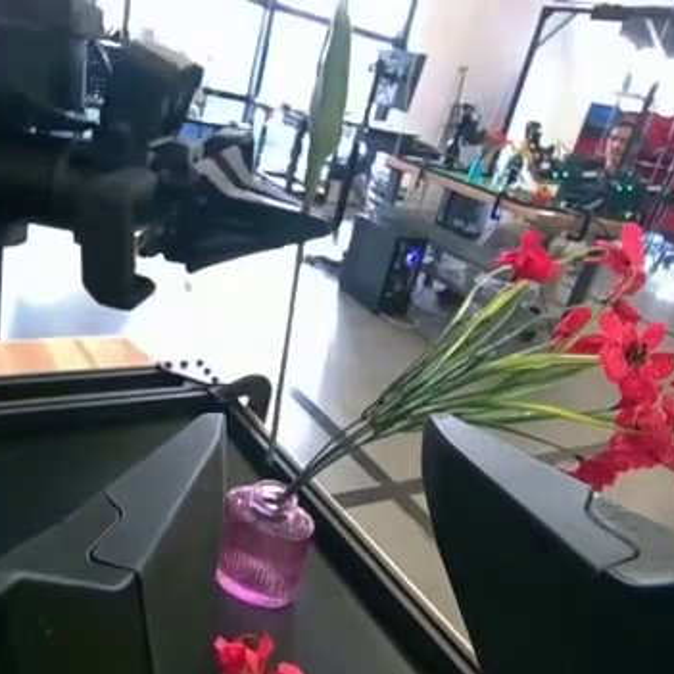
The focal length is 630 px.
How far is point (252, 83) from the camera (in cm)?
441.0
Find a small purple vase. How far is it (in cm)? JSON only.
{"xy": [269, 529], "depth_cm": 42.7}
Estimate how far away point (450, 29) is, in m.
3.91
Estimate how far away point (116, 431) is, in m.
0.60
